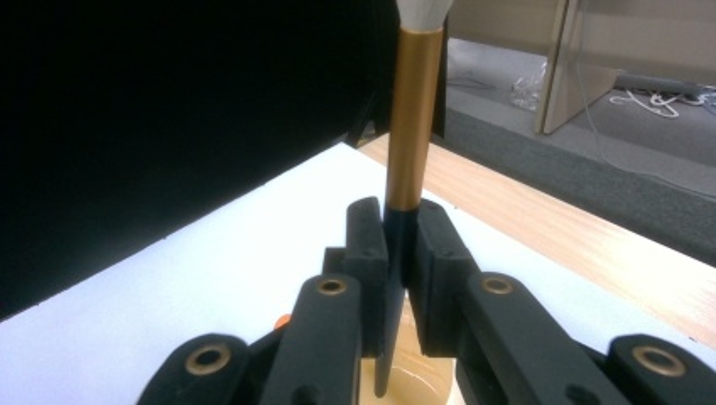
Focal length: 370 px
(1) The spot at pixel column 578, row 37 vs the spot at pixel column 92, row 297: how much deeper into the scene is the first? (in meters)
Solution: Looks like 1.06m.
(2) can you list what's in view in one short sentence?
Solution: there's a black gripper with a brush, a yellowish round container, a bit of something orange, a white sheet on a wooden table, and some white cables on the grey floor.
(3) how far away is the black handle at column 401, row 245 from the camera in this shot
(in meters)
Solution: Its depth is about 0.09m.
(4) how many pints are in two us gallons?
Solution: 16 pints
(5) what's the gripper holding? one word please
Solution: brush
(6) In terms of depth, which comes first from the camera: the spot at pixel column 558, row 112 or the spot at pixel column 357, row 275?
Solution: Closer: the spot at pixel column 357, row 275
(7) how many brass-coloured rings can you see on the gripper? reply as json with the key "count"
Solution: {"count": 4}
